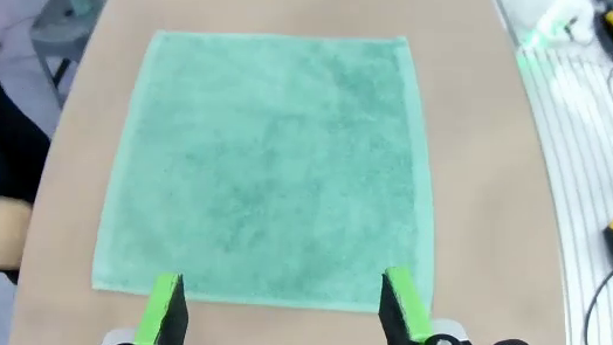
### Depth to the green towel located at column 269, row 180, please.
Approximately 44.2 centimetres.

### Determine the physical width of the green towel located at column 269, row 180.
Approximately 34.7 centimetres.

